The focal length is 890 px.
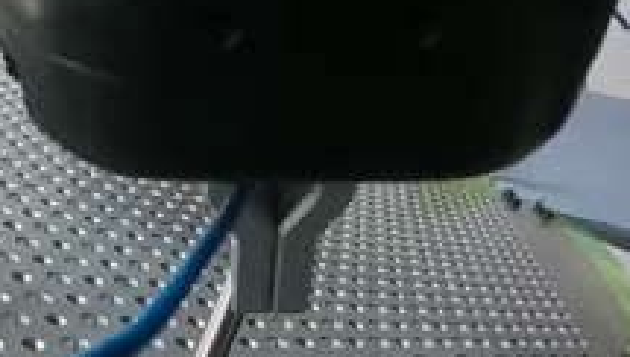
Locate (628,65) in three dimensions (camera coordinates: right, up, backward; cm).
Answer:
(48.0, 17.2, -147.1)

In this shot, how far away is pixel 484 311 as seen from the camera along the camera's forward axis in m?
0.463

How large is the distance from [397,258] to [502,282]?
0.255ft

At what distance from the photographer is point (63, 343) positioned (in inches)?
10.30

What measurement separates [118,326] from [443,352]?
0.504 ft

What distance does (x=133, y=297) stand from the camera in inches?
12.20

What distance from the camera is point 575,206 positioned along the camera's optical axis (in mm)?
885

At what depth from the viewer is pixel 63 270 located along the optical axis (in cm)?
30.8

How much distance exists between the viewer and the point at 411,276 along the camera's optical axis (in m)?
0.471

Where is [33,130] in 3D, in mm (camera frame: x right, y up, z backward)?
(-148, 26, -460)

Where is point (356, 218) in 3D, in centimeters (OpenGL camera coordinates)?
(2.5, -2.4, -54.6)

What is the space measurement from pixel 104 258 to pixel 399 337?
0.130m

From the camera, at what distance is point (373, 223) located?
1.809 feet

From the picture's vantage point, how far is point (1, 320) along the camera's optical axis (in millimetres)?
258

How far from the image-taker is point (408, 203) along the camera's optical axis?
64.9 centimetres
